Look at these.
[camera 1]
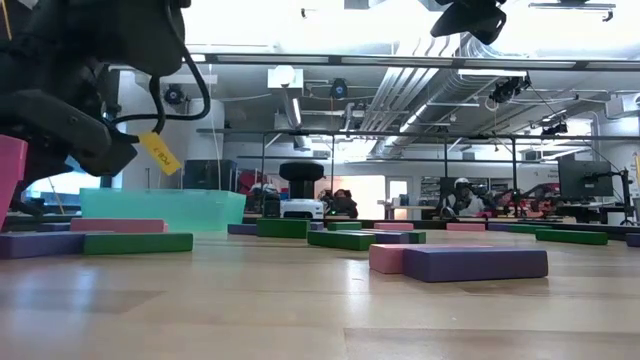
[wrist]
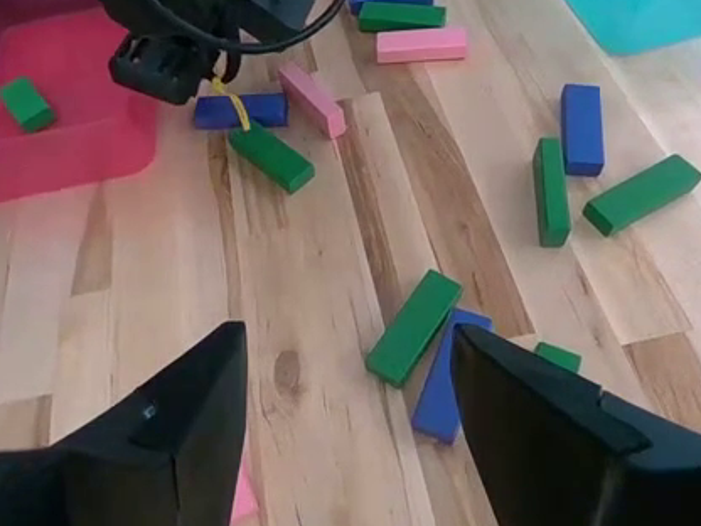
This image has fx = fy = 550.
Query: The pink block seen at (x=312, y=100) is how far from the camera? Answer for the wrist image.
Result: 17 inches
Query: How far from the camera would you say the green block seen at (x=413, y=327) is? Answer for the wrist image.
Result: 13 inches
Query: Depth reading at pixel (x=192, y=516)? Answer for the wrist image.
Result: 3 inches
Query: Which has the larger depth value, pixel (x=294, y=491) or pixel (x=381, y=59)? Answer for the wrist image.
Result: pixel (x=381, y=59)
